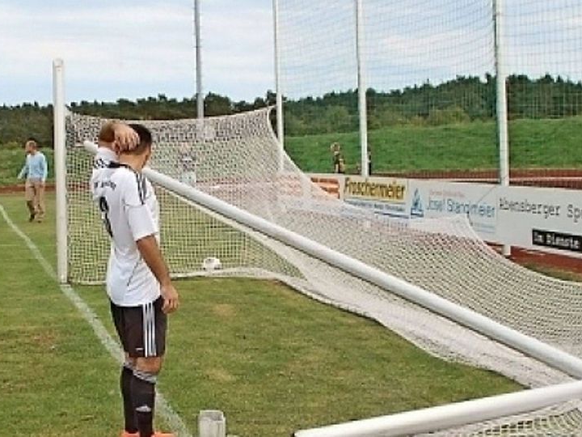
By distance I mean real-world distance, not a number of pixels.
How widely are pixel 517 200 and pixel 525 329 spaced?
195 inches

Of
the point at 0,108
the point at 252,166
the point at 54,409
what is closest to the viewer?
the point at 54,409

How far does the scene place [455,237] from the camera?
948cm

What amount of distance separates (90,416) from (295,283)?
5.54 m

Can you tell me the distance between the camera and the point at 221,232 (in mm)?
13052

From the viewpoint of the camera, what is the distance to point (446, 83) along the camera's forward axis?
1398cm

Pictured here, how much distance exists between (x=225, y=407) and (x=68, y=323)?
3386mm

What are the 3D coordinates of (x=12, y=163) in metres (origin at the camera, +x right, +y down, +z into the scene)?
(-13.02, -2.59, 50.77)

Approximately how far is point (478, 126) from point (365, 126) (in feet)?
5.98

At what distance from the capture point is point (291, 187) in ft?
46.3

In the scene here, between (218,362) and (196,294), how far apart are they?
11.2ft

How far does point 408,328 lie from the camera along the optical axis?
8.71 metres

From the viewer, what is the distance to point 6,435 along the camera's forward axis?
6019mm

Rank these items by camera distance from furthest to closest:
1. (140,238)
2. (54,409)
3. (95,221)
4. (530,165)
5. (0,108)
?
1. (0,108)
2. (530,165)
3. (95,221)
4. (54,409)
5. (140,238)

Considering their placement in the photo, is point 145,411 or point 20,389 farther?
point 20,389

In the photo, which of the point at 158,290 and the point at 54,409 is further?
the point at 54,409

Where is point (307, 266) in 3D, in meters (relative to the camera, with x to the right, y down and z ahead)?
(0.17, 0.50, 11.41)

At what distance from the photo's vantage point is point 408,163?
20804mm

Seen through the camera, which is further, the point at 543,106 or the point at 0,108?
the point at 0,108

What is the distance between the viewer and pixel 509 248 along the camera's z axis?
12.3m

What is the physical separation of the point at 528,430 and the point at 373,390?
282cm

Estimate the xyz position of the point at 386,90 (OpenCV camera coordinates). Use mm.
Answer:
(1355, -1813, 15387)

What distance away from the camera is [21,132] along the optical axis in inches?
2417
